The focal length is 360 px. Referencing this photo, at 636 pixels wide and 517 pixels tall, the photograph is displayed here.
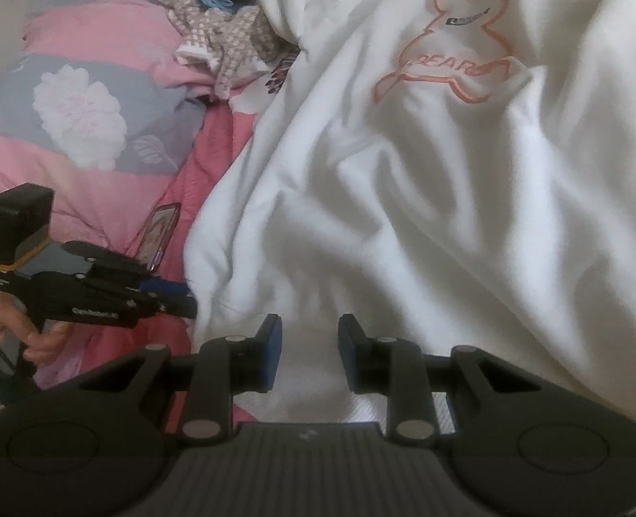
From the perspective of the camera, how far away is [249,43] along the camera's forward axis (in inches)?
17.30

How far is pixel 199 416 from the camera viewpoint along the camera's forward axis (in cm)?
6.2

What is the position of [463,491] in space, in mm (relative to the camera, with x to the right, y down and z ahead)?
(22, 35, 43)

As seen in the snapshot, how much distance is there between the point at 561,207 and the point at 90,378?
208mm

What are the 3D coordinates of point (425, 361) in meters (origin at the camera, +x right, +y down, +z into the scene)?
(0.028, 0.027, 0.088)

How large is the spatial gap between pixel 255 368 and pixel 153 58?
496mm

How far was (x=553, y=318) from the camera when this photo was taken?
144 millimetres

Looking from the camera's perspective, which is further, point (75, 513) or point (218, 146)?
point (218, 146)

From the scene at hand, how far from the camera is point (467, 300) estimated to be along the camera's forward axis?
0.619ft

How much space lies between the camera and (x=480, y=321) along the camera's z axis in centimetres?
17.8

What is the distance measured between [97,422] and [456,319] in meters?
0.18

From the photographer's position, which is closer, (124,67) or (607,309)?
(607,309)

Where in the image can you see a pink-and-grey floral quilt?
(73, 110)

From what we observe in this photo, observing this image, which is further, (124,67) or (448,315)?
(124,67)

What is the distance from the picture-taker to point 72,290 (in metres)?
0.21

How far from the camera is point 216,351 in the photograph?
0.298 ft

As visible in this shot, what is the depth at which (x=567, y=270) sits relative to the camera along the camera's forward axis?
0.483 feet

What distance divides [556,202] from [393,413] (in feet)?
0.52
